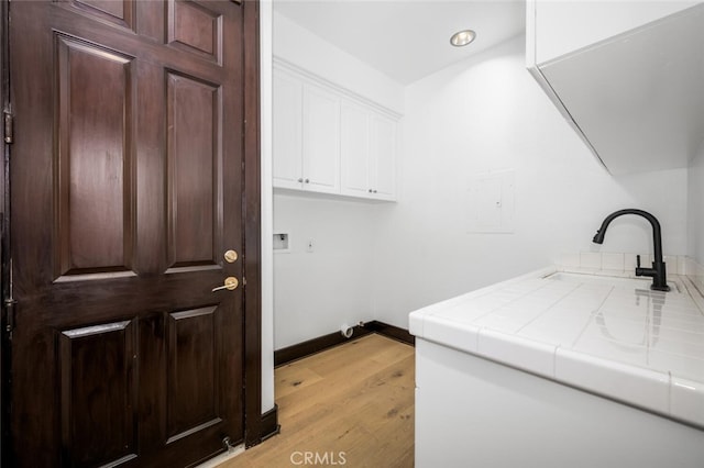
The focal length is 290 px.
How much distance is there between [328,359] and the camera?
2.44 meters

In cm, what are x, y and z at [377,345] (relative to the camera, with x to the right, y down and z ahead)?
(24, 104, 274)

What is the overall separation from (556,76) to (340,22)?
1.90 m

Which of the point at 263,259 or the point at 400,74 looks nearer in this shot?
the point at 263,259

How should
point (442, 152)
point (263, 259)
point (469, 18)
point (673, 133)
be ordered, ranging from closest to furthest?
point (673, 133), point (263, 259), point (469, 18), point (442, 152)

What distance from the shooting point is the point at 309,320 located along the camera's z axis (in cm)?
256

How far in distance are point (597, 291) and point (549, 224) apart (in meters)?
1.05

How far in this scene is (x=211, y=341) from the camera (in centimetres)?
133

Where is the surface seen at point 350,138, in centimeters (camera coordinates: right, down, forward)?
(-1, -79, 244)

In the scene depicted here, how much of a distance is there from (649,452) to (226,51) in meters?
1.83

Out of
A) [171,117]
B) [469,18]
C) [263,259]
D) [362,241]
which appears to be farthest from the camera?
[362,241]

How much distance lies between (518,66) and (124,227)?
2.60 m

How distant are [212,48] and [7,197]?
956 millimetres

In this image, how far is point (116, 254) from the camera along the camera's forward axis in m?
1.11

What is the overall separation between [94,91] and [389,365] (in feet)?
7.80

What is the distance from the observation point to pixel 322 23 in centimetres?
203

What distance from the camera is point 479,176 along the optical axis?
234 centimetres

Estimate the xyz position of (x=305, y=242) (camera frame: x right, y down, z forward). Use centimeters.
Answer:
(-40, 7, 253)

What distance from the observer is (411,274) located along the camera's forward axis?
279 centimetres

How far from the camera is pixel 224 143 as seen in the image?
1359mm

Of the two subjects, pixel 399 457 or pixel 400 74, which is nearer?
pixel 399 457

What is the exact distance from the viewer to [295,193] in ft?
7.72

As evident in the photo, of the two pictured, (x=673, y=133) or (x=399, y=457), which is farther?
(x=399, y=457)
